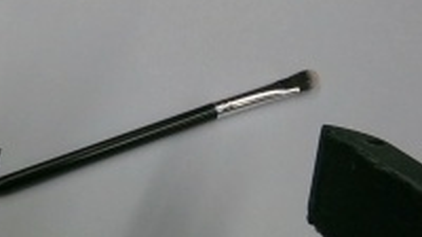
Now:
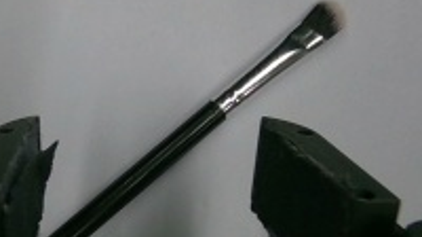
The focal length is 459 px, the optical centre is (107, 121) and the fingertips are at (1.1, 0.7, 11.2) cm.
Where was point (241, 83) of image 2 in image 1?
[237, 98]
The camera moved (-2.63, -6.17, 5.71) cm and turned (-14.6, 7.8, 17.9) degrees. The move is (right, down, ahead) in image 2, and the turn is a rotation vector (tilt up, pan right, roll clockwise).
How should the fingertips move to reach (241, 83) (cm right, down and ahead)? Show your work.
In image 1: (237, 98)
Lens distortion: small
Without the rotation = (237, 98) rotated by (14.6, -7.8, -17.9) degrees = (145, -50)
Shift in y = -50 − 83 = -133 px
Pixels from centre = -50 − 121 = -171 px
Depth = (focal length × move down − pixels from centre × move ahead) / shift = (459 × (-6.17) − (-171) × 5.71) / (-133) = (-2832.03 − (-976.41)) / (-133) = -1855.62 / (-133) = 14.0 cm
Right of the camera = (x − centre x) × depth / focal length = (241 − 107) × 14.0 / 459 = 4.1 cm
Down from the camera = (y − centre y) × depth / focal length = (83 − 121) × 14.0 / 459 = -1.2 cm
Offset = (right, down, depth) − fingertips = (4.1, -1.2, 14.0) − (1.1, 0.7, 11.2) = (3.0, -1.9, 2.8) cm
Between the fingers? no
